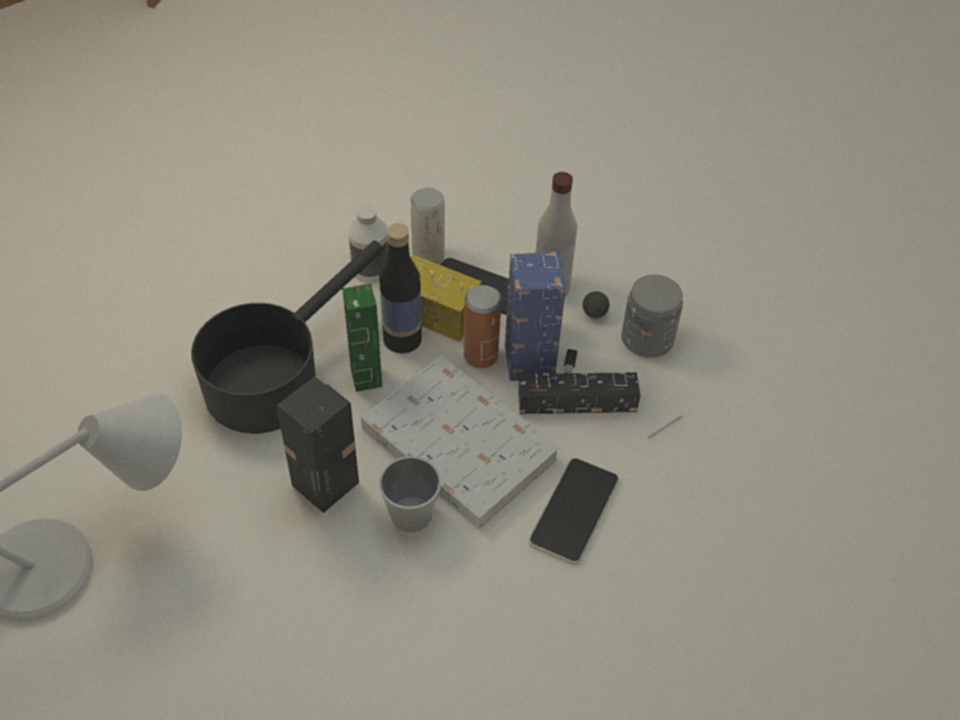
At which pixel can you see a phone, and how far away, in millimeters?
(574, 511), 1558 millimeters

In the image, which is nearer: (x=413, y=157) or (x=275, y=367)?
(x=275, y=367)

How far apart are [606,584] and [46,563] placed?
2.383ft

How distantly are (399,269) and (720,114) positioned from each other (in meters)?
0.817

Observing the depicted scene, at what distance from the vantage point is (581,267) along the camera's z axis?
185.8 centimetres

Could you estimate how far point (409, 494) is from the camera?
1.568 meters

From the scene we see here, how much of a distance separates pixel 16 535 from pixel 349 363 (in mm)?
518

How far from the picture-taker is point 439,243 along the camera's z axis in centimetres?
180.9

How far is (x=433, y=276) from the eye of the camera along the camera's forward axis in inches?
68.47

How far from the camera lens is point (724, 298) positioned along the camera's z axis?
71.74 inches

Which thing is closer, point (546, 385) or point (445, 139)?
point (546, 385)

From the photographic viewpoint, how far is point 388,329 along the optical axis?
1701 mm

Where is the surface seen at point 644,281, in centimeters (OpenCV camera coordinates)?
(24.3, -11.6, 169.3)

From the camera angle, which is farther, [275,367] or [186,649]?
[275,367]

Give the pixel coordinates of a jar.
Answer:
(652, 316)

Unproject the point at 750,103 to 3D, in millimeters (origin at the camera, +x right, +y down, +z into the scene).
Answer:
(504, -478, 2133)

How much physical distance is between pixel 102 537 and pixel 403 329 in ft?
1.669

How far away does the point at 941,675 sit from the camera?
143.0 cm

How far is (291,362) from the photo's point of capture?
5.625 ft
